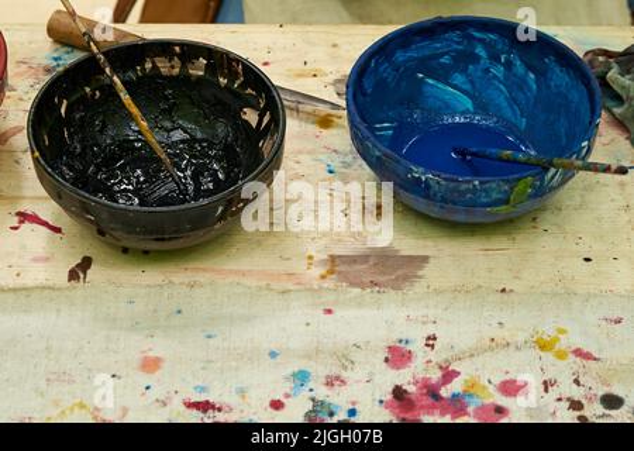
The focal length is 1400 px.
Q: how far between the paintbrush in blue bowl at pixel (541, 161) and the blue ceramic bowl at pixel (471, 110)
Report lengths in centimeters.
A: approx 13.7 cm
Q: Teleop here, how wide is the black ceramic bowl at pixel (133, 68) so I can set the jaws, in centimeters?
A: Maybe 14.7 cm.
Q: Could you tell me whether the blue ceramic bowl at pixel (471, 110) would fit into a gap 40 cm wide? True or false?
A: True.
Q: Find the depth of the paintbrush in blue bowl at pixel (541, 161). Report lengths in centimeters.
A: 77.2 cm from the camera.
